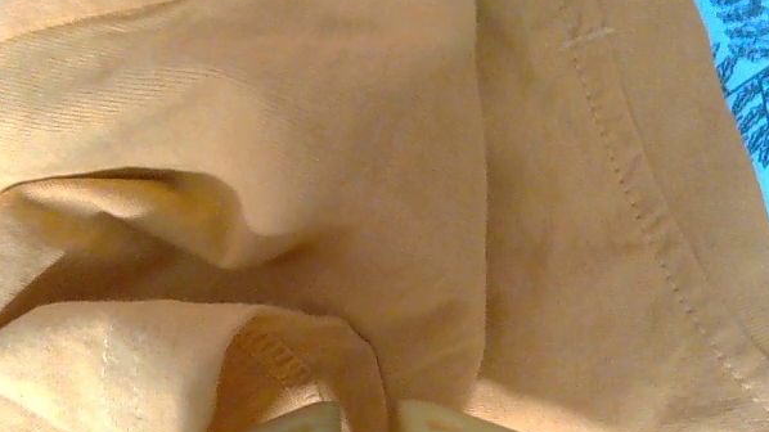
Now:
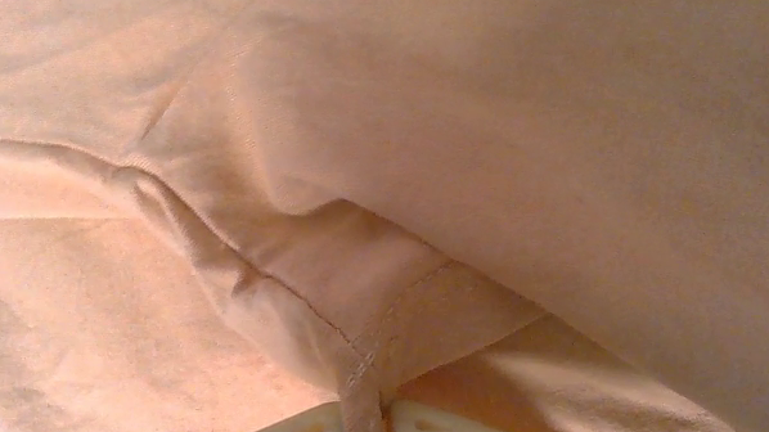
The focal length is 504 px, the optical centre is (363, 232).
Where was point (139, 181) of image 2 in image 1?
out of view
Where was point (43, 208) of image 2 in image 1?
out of view
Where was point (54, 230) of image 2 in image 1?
out of view
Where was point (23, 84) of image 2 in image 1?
out of view
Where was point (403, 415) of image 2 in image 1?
on the gripper
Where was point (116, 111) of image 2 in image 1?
out of view
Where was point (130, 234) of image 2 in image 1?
out of view
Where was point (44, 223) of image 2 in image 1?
out of view
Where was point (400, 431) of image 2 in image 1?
on the gripper
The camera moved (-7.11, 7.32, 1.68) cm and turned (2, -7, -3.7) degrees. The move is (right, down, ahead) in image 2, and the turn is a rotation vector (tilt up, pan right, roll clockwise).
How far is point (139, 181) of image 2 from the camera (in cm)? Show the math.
In image 1: out of view, so can't triangulate
Estimated depth ≈ 12.1 cm
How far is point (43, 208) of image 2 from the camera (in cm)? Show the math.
In image 1: out of view, so can't triangulate
Estimated depth ≈ 13.7 cm
